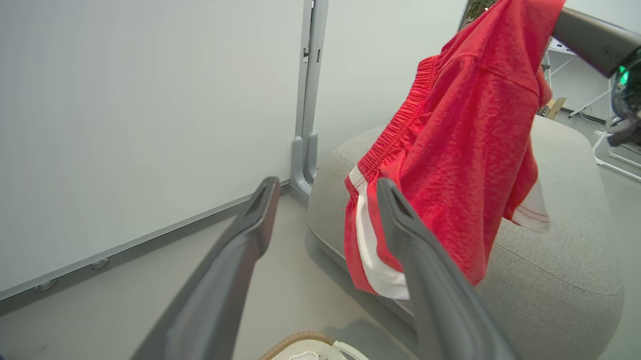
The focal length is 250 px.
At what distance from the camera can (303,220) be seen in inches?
29.45

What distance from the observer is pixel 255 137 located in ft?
2.10

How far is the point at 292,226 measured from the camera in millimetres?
720

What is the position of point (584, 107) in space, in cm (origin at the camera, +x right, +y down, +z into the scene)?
(279.6, -69.0, 243.4)

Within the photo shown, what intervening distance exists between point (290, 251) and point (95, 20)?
23.08 inches

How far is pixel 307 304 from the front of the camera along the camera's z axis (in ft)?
1.75

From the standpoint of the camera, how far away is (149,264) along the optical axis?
0.55 m

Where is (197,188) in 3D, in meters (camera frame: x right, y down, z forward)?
(-0.296, 0.040, 0.587)

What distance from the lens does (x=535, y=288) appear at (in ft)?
1.00

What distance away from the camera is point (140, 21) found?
37.7cm

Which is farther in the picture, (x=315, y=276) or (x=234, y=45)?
(x=315, y=276)

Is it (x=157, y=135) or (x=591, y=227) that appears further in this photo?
(x=157, y=135)

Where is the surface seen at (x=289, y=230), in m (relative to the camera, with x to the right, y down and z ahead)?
(-0.087, 0.169, 0.705)

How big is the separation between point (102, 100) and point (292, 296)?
51.7 cm

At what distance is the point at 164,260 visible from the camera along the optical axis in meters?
0.56

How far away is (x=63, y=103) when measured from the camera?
13.88 inches

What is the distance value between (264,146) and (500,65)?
0.59m

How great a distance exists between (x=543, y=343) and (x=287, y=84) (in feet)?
2.25

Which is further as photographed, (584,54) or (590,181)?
(590,181)

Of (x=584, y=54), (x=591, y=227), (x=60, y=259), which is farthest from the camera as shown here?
(x=60, y=259)

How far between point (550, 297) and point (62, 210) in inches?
30.04

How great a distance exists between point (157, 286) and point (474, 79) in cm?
65.1

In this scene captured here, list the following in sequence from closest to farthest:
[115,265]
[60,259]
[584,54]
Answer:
[584,54] < [60,259] < [115,265]
